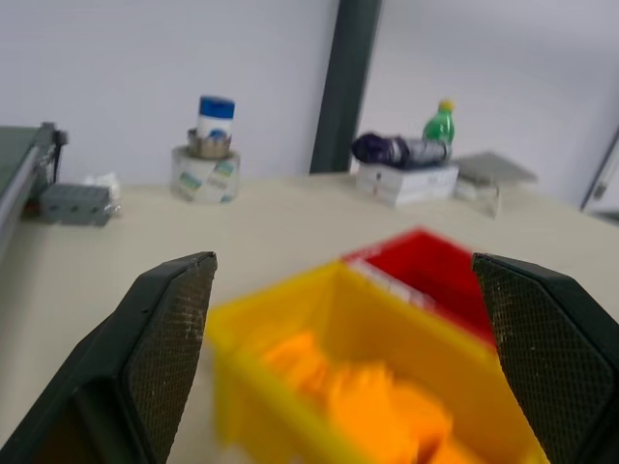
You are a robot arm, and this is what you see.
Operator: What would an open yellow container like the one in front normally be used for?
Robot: Storing and sorting small parts
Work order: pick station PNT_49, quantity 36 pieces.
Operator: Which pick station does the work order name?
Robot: The work order names pick station PNT_49.
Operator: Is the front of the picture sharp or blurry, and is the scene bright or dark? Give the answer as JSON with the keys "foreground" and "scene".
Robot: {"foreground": "blurry", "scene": "bright"}
Operator: What's the distance to the spot at (232, 446) from the camera position? In millimetres, please.
Robot: 207 mm.
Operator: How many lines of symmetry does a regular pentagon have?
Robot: Five lines
Operator: depth from camera for the spot at (444, 165)
In millimetres, please.
Robot: 710 mm.
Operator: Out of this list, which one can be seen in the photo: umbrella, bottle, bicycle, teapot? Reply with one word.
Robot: Bottle
